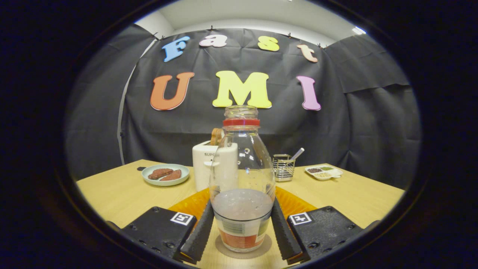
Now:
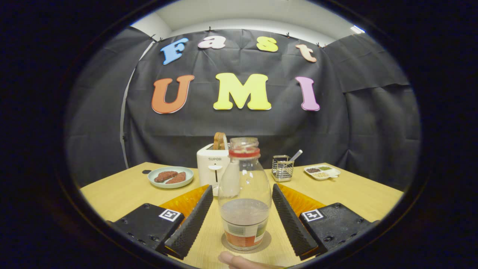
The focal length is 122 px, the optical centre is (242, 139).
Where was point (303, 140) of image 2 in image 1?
[303, 140]
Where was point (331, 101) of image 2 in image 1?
[332, 102]
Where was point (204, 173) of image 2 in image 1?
[199, 169]
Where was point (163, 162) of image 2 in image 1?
[159, 159]
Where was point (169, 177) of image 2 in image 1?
[164, 174]
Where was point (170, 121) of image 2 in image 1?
[168, 118]
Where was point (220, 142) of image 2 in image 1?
[217, 138]
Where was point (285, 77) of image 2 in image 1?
[286, 76]
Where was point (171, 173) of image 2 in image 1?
[166, 170]
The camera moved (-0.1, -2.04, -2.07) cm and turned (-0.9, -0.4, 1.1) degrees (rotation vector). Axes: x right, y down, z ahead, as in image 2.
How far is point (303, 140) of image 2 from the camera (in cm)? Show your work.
In image 1: (303, 140)
Lens distortion: too large to triangulate
Estimated depth ≈ 71.0 cm
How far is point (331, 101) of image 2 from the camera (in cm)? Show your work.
In image 1: (332, 102)
Lens distortion: too large to triangulate
Estimated depth ≈ 71.8 cm
